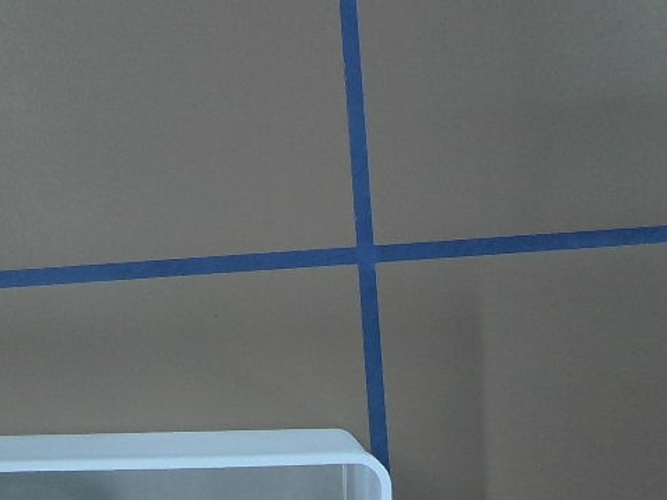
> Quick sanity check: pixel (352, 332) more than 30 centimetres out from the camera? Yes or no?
Yes.
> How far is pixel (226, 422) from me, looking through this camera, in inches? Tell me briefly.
Pixel (226, 422) is at a depth of 14.4 inches.
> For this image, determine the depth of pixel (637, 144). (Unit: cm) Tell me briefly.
In this image, the depth of pixel (637, 144) is roughly 38.1 centimetres.
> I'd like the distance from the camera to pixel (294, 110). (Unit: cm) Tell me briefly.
Looking through the camera, pixel (294, 110) is about 38.1 centimetres away.
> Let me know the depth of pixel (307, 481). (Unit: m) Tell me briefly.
Pixel (307, 481) appears at a camera distance of 0.360 metres.
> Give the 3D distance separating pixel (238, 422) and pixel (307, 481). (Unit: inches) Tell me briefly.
From pixel (238, 422) to pixel (307, 481) it is 2.0 inches.
